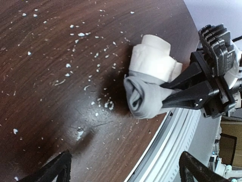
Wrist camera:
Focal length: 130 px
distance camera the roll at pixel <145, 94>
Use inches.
5.3 inches
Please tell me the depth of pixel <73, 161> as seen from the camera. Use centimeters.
11.6 centimeters
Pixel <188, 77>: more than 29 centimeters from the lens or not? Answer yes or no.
No
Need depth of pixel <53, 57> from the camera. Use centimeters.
10.8 centimeters
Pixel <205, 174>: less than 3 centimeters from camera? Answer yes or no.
No
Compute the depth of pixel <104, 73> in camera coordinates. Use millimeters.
146 millimeters
